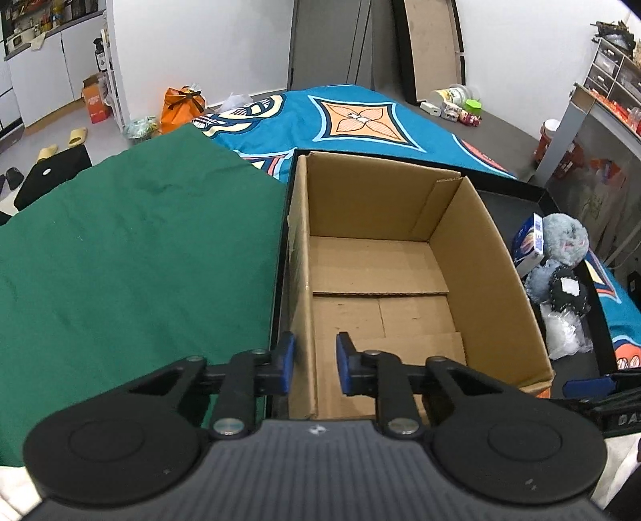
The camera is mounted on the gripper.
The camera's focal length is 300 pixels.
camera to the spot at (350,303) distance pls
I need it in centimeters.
Around 25.9 cm.
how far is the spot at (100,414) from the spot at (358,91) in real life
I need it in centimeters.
Around 69.7 cm.
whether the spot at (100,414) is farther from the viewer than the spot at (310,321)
Nope.
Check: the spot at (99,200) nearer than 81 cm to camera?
Yep.
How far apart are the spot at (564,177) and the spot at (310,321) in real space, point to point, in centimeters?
Around 76.9 cm.
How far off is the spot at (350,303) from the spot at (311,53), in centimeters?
Around 152.0 cm.
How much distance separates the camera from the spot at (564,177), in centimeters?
Around 52.2 cm.
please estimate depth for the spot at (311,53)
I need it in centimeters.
Around 125.9 cm.
